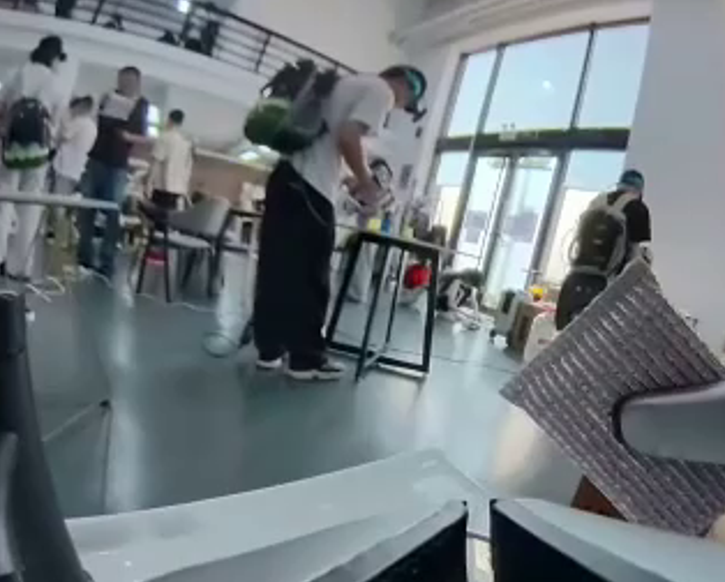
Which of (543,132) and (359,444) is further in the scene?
(543,132)

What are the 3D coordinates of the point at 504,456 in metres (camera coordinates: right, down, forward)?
(0.530, 0.660, 1.201)

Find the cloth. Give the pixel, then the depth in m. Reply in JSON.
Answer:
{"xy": [606, 354], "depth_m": 0.121}

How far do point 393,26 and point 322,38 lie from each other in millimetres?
1316

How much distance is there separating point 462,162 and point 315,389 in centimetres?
435.9

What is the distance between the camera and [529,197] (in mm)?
3912

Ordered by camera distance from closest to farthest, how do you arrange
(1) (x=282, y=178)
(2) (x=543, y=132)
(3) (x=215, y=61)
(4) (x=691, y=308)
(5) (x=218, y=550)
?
1. (5) (x=218, y=550)
2. (1) (x=282, y=178)
3. (4) (x=691, y=308)
4. (2) (x=543, y=132)
5. (3) (x=215, y=61)

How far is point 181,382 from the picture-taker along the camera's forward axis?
4.730ft

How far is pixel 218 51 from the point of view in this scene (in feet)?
15.191

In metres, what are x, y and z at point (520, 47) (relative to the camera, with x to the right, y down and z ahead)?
(2.033, -3.644, 4.208)

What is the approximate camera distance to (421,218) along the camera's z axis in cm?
502.0

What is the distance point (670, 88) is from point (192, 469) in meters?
4.469

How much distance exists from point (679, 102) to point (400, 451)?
3885mm

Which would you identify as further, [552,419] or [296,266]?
[296,266]

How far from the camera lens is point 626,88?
2888 mm

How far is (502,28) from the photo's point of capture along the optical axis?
4244 millimetres

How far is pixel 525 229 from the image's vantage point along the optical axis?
12.889 ft

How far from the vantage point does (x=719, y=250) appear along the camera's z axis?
193.1 centimetres
